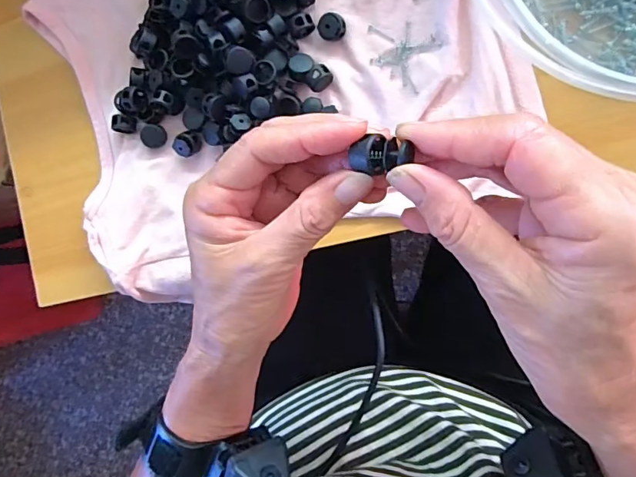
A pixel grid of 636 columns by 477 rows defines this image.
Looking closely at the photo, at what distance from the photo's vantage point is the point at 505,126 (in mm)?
150

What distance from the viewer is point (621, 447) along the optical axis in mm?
171

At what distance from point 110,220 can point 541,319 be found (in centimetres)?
29.0

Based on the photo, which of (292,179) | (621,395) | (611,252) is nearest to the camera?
(611,252)

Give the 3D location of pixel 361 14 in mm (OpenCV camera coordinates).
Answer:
(29, -150, 294)

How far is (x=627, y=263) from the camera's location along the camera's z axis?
14.0 cm

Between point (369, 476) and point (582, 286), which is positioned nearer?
point (582, 286)

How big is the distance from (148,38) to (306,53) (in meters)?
0.107

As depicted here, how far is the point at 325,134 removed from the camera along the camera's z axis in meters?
0.176

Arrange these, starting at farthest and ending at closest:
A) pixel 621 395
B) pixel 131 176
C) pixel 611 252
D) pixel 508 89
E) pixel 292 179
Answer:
pixel 131 176 → pixel 508 89 → pixel 292 179 → pixel 621 395 → pixel 611 252

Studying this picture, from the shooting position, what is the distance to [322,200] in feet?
0.621

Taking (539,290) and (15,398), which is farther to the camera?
(15,398)

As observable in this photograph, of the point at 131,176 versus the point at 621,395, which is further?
the point at 131,176

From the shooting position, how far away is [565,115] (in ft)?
0.936

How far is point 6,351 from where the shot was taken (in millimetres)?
976

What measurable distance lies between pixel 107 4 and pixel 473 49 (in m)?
0.264

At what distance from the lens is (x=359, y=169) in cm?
18.2

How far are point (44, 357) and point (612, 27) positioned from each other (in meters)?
1.097

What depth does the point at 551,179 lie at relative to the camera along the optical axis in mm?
144

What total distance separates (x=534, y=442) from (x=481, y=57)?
0.225 meters

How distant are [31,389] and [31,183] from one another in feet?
2.672

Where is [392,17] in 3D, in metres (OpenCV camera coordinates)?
(0.049, -0.146, 0.292)

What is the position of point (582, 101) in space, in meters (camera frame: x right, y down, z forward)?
(0.165, -0.086, 0.279)
